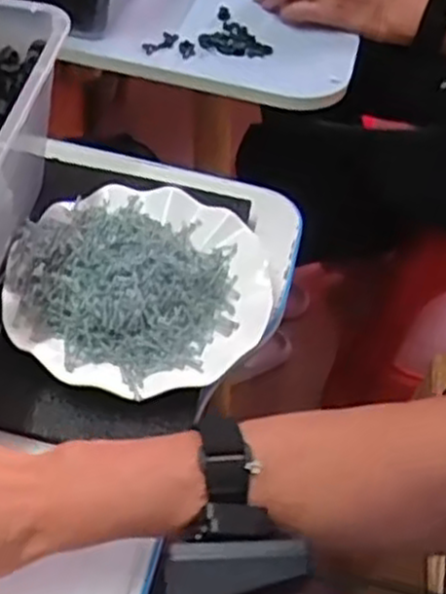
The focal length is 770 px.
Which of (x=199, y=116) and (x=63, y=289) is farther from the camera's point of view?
(x=199, y=116)

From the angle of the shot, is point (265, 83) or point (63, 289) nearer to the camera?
point (63, 289)

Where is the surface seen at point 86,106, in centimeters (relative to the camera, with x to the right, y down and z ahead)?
(-28.3, -39.3, 156.9)

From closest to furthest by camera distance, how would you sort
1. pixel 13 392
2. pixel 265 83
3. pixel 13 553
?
pixel 13 553 < pixel 13 392 < pixel 265 83

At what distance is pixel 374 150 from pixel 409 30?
0.561ft

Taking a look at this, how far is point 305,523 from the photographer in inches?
15.72

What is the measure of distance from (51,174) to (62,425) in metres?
0.235

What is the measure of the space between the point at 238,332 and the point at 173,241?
0.098 meters

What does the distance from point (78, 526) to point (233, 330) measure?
18.6cm

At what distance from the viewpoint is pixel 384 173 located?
885mm

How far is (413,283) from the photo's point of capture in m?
1.060

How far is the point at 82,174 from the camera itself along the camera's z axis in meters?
0.636

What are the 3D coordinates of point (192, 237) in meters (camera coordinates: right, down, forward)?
(-0.024, -0.046, 0.585)

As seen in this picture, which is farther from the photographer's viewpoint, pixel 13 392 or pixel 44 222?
pixel 44 222

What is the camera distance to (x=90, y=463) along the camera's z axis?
404 millimetres

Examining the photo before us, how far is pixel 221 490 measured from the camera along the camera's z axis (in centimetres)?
39.2

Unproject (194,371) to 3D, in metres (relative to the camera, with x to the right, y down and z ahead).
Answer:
(-0.019, 0.049, 0.503)

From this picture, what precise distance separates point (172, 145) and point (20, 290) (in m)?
0.934

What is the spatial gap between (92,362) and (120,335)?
2.6 centimetres

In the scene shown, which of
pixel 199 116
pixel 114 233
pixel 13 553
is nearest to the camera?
pixel 13 553

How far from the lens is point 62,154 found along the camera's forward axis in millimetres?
662

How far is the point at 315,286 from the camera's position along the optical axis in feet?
4.512

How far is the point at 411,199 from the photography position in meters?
0.912
